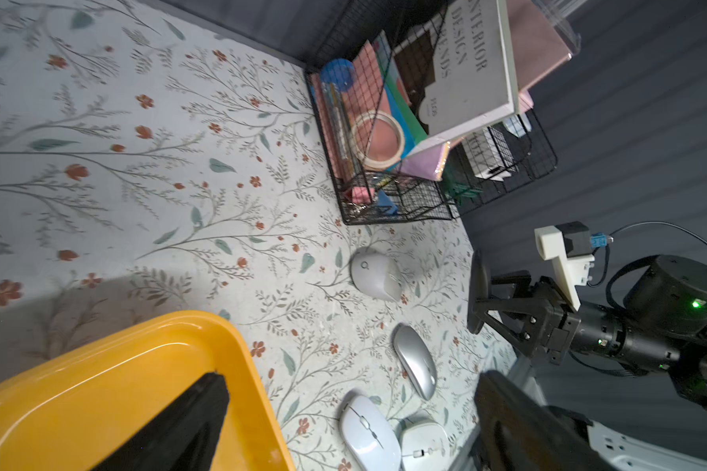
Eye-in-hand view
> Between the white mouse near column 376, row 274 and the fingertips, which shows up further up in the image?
the white mouse near column 376, row 274
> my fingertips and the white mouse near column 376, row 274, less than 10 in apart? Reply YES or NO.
NO
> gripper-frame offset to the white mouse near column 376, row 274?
1.7 in right / 5.9 in down / 10.9 in forward
